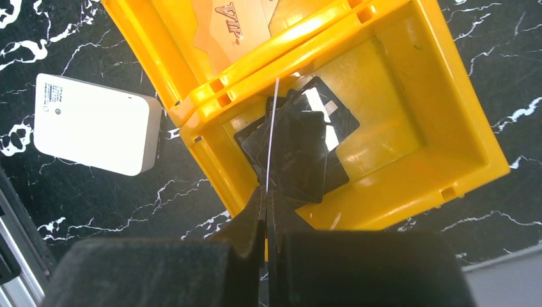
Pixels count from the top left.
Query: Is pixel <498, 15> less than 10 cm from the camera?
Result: No.
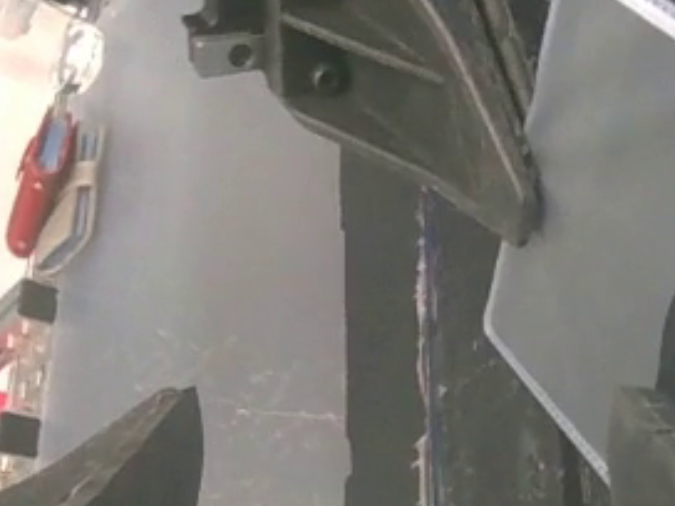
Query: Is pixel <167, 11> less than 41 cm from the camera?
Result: No.
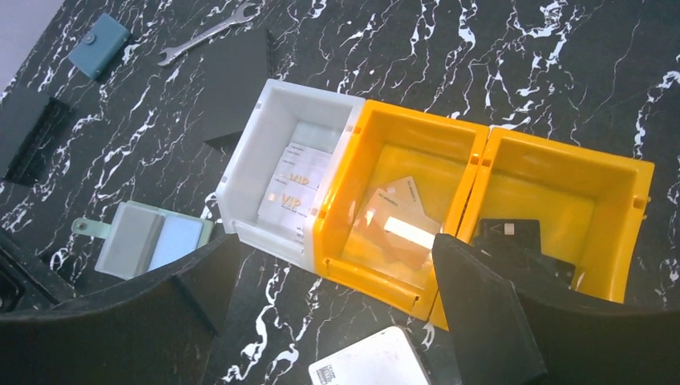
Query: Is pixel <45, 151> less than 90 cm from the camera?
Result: Yes.
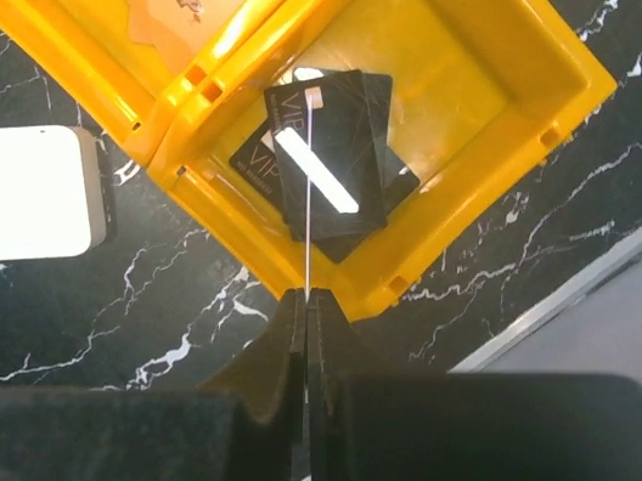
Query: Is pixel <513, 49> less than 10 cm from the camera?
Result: No.
